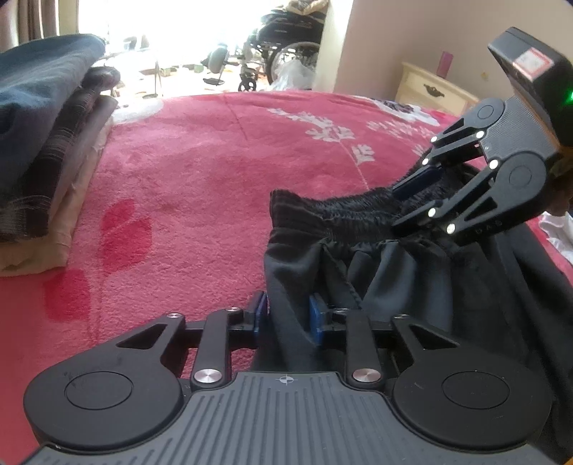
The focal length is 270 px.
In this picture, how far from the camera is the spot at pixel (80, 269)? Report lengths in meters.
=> 0.147 meters
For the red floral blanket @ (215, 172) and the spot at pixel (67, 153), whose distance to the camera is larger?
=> the red floral blanket @ (215, 172)
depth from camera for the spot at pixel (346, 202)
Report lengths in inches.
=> 8.5 inches
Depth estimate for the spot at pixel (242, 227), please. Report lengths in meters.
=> 0.203 meters
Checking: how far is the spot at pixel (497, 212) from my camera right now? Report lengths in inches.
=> 4.4 inches
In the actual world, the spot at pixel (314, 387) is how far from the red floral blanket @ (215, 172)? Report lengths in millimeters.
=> 227 millimeters
